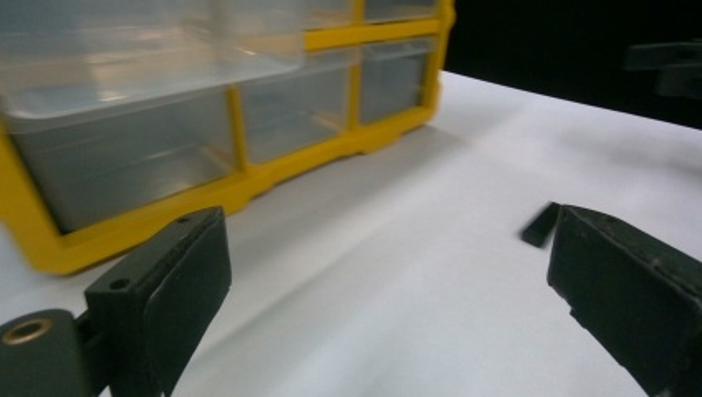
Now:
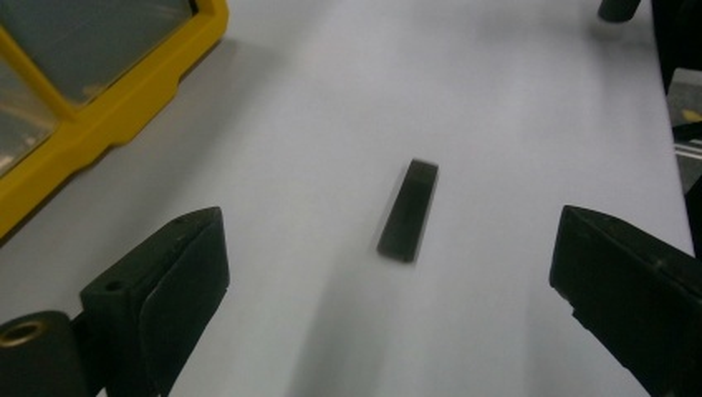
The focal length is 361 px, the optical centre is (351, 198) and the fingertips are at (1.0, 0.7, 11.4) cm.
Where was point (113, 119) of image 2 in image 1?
[368, 139]
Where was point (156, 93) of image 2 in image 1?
[389, 136]
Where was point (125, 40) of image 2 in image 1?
[385, 105]
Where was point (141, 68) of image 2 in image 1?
[387, 121]
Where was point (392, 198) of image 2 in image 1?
[534, 217]
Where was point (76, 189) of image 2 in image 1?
[336, 166]
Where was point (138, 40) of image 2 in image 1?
[389, 108]
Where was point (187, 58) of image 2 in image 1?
[408, 125]
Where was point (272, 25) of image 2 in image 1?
[458, 125]
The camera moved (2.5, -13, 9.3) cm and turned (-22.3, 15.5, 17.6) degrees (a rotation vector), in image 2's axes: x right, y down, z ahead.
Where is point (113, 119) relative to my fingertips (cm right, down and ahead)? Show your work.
Match in image 1: (368, 139)
Lens distortion: small
Corrected for the turn = (368, 139) rotated by (22.3, -15.5, -17.6) degrees = (216, -14)
Disparity in y = -14 - 119 = -133 px
Pixels from centre = -14 - 198 = -212 px
Depth = (focal length * move down - pixels from centre * move ahead) / disparity = (361 * (-13) - (-212) * 9.3) / (-133) = (-4693 - (-1971.6)) / (-133) = -2721.4 / (-133) = 20.5 cm
Right of the camera ~ -13.7 cm
Down from the camera ~ -4.5 cm
From the fingertips = (right, down, depth) - fingertips = (-13.7, -4.5, 20.5) - (1.0, 0.7, 11.4) = (-14.7, -5.2, 9.1) cm
Would the fingertips close on that exact spot? no
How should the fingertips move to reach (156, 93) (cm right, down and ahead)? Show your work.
Match in image 1: (389, 136)
Lens distortion: small
Corrected for the turn = (389, 136) rotated by (22.3, -15.5, -17.6) degrees = (240, -23)
Disparity in y = -23 - 93 = -116 px
Pixels from centre = -23 - 198 = -221 px
Depth = (focal length * move down - pixels from centre * move ahead) / disparity = (361 * (-13) - (-221) * 9.3) / (-116) = (-4693 - (-2055.3)) / (-116) = -2637.7 / (-116) = 22.7 cm
Right of the camera ~ -12.4 cm
Down from the camera ~ -6.7 cm
From the fingertips = (right, down, depth) - fingertips = (-12.4, -6.7, 22.7) - (1.0, 0.7, 11.4) = (-13.4, -7.4, 11.3) cm
Would the fingertips close on that exact spot? no
